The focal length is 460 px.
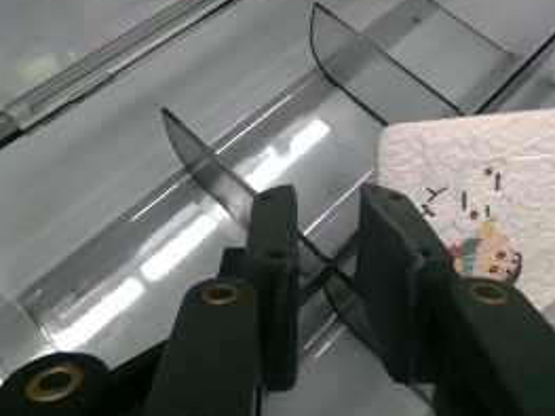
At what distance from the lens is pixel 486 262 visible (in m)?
0.109

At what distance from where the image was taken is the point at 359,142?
15.0cm

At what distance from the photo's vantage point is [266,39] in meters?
0.168

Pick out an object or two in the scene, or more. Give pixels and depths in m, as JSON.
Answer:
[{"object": "thin dark divider", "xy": [207, 163], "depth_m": 0.122}, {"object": "white card", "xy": [507, 208], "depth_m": 0.105}]

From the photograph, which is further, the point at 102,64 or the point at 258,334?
the point at 102,64

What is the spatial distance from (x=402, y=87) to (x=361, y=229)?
80 millimetres

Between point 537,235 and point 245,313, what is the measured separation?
0.081 meters

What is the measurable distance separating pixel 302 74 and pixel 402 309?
10.7 centimetres

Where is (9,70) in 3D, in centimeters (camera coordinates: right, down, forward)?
(-9.0, -4.6, 15.8)

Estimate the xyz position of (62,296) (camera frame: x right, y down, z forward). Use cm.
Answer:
(-5.8, 2.4, 12.5)

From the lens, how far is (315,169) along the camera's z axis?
0.145 metres

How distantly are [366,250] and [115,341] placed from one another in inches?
2.78

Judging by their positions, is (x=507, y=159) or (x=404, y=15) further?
(x=404, y=15)

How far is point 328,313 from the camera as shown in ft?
0.411

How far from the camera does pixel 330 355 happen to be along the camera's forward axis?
0.396ft

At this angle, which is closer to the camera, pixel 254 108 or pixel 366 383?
pixel 366 383

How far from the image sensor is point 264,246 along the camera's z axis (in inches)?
3.04

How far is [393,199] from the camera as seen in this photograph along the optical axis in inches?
3.90
